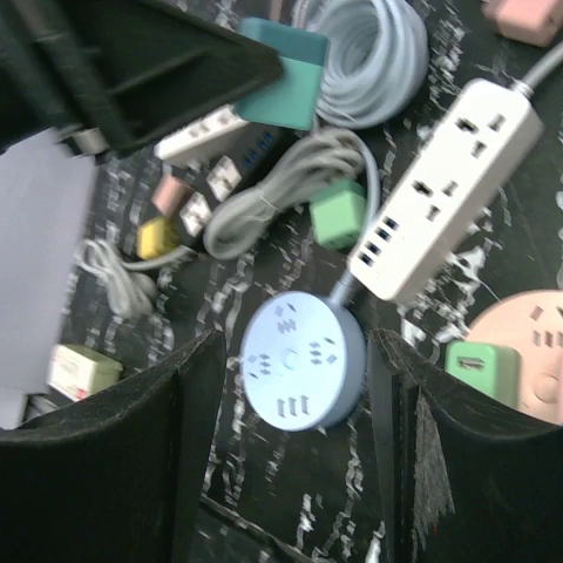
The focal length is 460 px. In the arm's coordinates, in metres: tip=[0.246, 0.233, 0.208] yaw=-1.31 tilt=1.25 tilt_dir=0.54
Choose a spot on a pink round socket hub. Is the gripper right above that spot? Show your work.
Pink round socket hub: pixel (540, 323)
Going straight down, the gripper lands at: (448, 363)
Gap right in the picture ≈ 0.036 m
Gap up in the picture ≈ 0.022 m
Picture right, in the arm's axes = (cos(yaw), sin(yaw)) = (cos(-1.31), sin(-1.31)) = (0.258, -0.966)
Picture up, in the arm's axes = (-sin(yaw), cos(yaw)) = (0.966, 0.258)
Move = gap right · picture right + gap up · picture up = 0.036 · (0.258, -0.966) + 0.022 · (0.966, 0.258) = (0.031, -0.029) m
Goal = tip + move = (0.246, 0.233) + (0.031, -0.029) = (0.277, 0.204) m
Distance to move = √(0.031² + (-0.029)²) = 0.042 m
Lined up (within 0.02 m)? 0.042 ≥ 0.02, so no
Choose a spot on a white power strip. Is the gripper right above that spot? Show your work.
White power strip: pixel (490, 128)
Going straight down, the gripper lands at: (448, 363)
Gap right in the picture ≈ 0.024 m
Gap up in the picture ≈ 0.151 m
Picture right, in the arm's axes = (cos(yaw), sin(yaw)) = (cos(-1.31), sin(-1.31)) = (0.258, -0.966)
Picture up, in the arm's axes = (-sin(yaw), cos(yaw)) = (0.966, 0.258)
Move = gap right · picture right + gap up · picture up = 0.024 · (0.258, -0.966) + 0.151 · (0.966, 0.258) = (0.152, 0.016) m
Goal = tip + move = (0.246, 0.233) + (0.152, 0.016) = (0.398, 0.249) m
Distance to move = √(0.152² + 0.016²) = 0.153 m
Lined up (within 0.02 m)? 0.153 ≥ 0.02, so no
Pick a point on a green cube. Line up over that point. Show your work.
Green cube: pixel (337, 208)
Going straight down, the gripper lands at: (448, 363)
Gap right in the picture ≈ -0.101 m
Gap up in the picture ≈ 0.131 m
Picture right, in the arm's axes = (cos(yaw), sin(yaw)) = (cos(-1.31), sin(-1.31)) = (0.258, -0.966)
Picture up, in the arm's axes = (-sin(yaw), cos(yaw)) = (0.966, 0.258)
Move = gap right · picture right + gap up · picture up = -0.101 · (0.258, -0.966) + 0.131 · (0.966, 0.258) = (0.100, 0.131) m
Goal = tip + move = (0.246, 0.233) + (0.100, 0.131) = (0.346, 0.364) m
Distance to move = √(0.100² + 0.131²) = 0.165 m
Lined up before the move (within 0.02 m)? 0.165 ≥ 0.02, so no
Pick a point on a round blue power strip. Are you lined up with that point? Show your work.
Round blue power strip: pixel (303, 345)
Going straight down, the gripper lands at: (448, 363)
Gap right in the picture ≈ -0.136 m
Gap up in the picture ≈ 0.027 m
Picture right, in the arm's axes = (cos(yaw), sin(yaw)) = (cos(-1.31), sin(-1.31)) = (0.258, -0.966)
Picture up, in the arm's axes = (-sin(yaw), cos(yaw)) = (0.966, 0.258)
Move = gap right · picture right + gap up · picture up = -0.136 · (0.258, -0.966) + 0.027 · (0.966, 0.258) = (-0.009, 0.138) m
Goal = tip + move = (0.246, 0.233) + (-0.009, 0.138) = (0.237, 0.371) m
Distance to move = √((-0.009)² + 0.138²) = 0.138 m
Lined up (within 0.02 m)? 0.138 ≥ 0.02, so no
